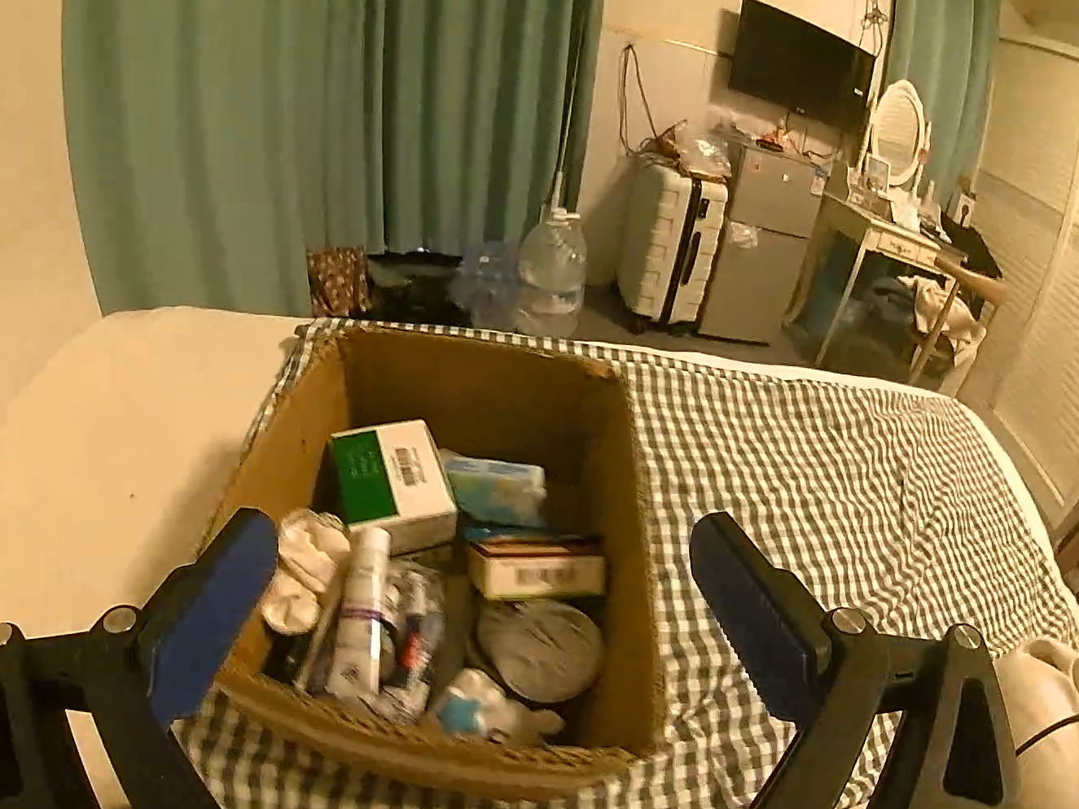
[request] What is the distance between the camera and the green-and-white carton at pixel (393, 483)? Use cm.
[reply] Relative to the camera, the green-and-white carton at pixel (393, 483) sits at a depth of 33.7 cm.
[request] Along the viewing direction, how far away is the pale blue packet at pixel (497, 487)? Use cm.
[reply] The distance from the camera to the pale blue packet at pixel (497, 487) is 33.8 cm.
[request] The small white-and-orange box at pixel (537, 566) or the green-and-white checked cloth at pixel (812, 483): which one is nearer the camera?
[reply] From the camera's viewpoint, the closer of the small white-and-orange box at pixel (537, 566) and the green-and-white checked cloth at pixel (812, 483) is the small white-and-orange box.
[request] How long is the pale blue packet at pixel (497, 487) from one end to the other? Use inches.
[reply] Judging from the image, the pale blue packet at pixel (497, 487) is about 2.6 in long.
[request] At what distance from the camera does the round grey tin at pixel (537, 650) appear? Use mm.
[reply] Looking through the camera, the round grey tin at pixel (537, 650) is about 251 mm away.
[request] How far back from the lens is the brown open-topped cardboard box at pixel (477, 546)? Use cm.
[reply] The brown open-topped cardboard box at pixel (477, 546) sits 28.6 cm from the camera.
